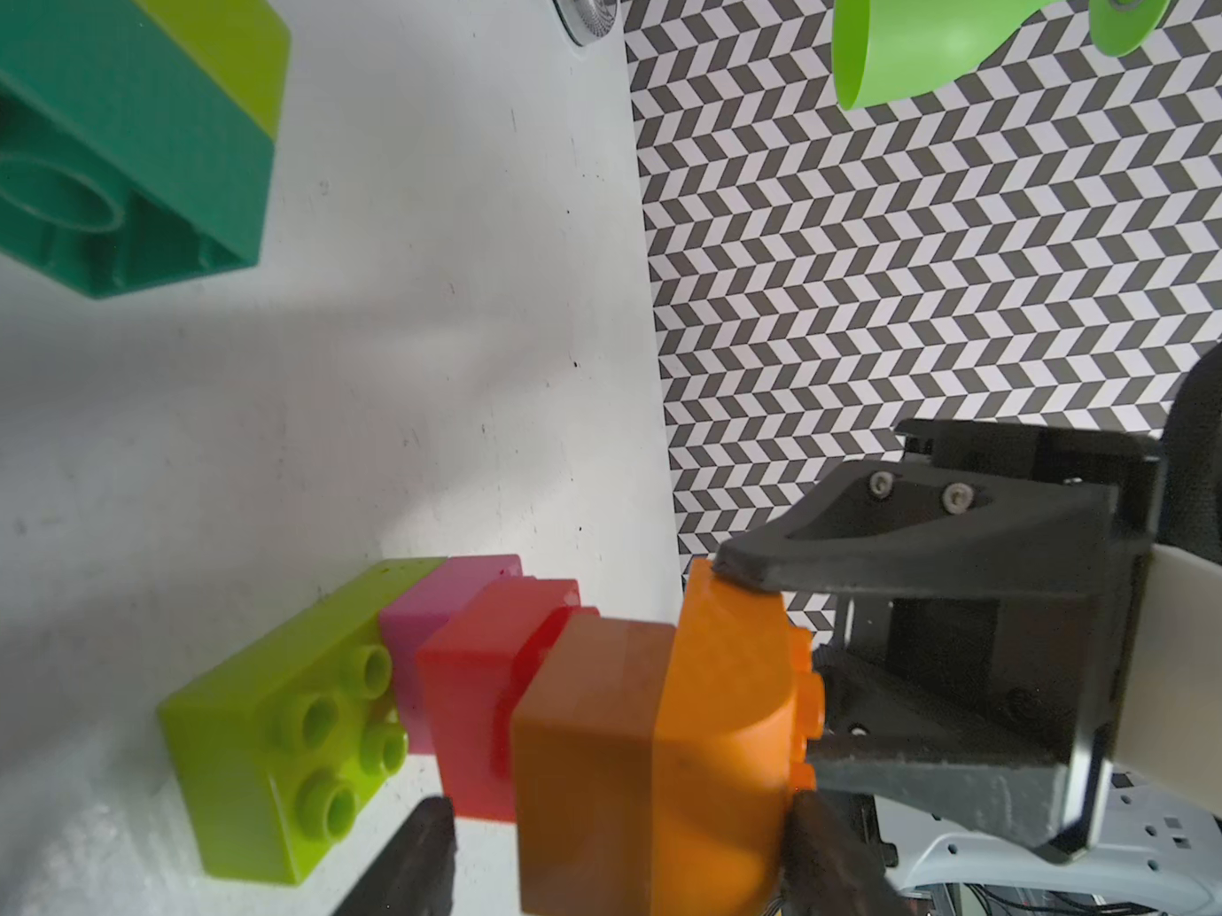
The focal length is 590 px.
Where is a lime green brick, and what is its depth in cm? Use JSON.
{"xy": [286, 742], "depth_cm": 9.5}
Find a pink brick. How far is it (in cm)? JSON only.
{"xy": [440, 594], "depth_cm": 12.6}
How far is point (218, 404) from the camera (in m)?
0.108
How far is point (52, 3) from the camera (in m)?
0.056
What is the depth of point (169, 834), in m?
0.095
